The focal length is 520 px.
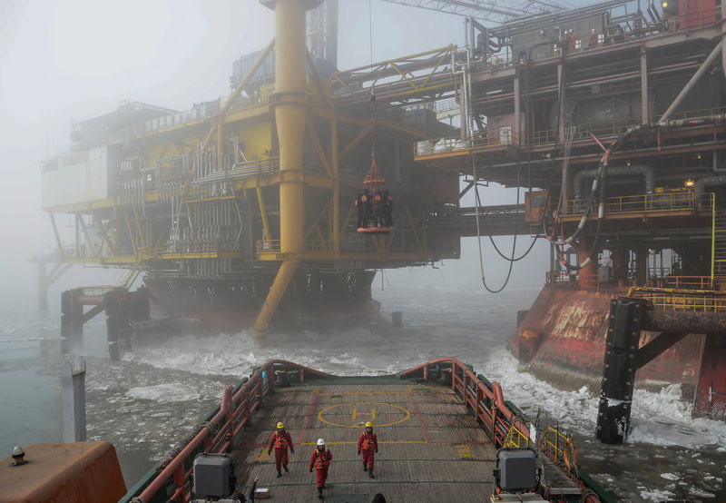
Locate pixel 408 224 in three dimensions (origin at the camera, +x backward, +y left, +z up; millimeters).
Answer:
(-48406, -4269, 2494)

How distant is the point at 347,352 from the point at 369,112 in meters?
19.3

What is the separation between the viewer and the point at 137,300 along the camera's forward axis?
4338 centimetres

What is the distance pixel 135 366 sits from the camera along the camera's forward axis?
1442 inches

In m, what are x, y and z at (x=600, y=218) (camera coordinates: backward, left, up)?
(-27.28, -12.46, 1.74)

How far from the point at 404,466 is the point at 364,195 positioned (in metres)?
12.5

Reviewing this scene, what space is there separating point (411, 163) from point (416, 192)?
4493 millimetres

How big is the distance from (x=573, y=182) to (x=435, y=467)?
81.8ft

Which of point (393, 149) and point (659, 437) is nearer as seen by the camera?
point (659, 437)

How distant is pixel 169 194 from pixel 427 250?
2378cm

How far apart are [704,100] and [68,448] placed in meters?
34.4

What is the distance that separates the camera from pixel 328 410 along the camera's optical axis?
15492 mm

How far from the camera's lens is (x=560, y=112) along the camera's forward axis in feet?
100

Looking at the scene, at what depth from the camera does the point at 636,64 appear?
2980 cm

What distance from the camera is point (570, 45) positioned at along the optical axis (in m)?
32.0

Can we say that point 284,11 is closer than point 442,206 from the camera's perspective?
Yes

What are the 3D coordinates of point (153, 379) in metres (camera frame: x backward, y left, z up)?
(-32.31, 13.01, -7.93)

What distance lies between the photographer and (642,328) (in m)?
18.9

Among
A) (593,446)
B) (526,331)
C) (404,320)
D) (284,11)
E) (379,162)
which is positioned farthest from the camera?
(404,320)

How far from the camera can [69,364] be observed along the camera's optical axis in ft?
42.8

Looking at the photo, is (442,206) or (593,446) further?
(442,206)

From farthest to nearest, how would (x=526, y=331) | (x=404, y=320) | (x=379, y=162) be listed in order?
(x=404, y=320)
(x=379, y=162)
(x=526, y=331)

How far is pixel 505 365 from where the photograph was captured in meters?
31.9
